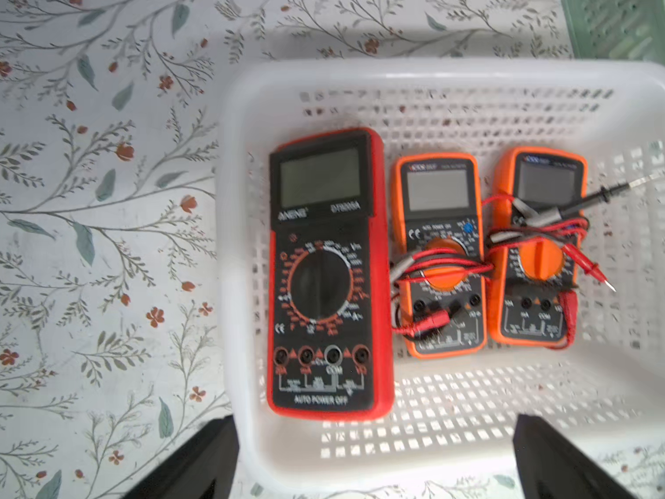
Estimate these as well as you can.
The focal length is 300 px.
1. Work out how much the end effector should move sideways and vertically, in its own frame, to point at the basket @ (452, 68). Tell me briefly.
The gripper should go 0.056m right and 0.108m up.
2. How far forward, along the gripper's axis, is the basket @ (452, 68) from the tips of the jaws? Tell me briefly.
Around 0.177m forward.
